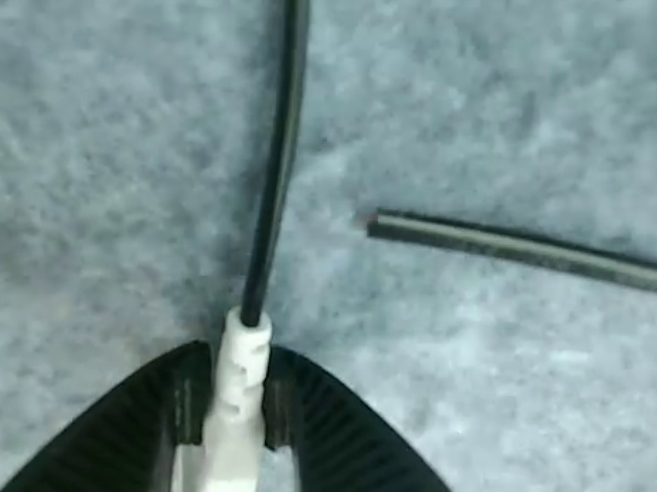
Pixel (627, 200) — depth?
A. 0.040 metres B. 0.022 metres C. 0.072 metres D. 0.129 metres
D

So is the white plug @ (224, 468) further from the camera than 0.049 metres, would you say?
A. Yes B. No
A

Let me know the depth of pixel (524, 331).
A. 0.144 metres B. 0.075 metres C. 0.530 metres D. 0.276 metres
A

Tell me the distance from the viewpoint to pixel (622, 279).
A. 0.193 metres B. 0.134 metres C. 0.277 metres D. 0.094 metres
B

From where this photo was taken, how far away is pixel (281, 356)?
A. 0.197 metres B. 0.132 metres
B

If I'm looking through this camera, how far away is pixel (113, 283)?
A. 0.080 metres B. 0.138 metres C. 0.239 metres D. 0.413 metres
B

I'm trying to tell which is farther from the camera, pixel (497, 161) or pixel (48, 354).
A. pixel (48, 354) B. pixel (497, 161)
A

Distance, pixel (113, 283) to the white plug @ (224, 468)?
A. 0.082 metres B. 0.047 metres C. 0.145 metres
B

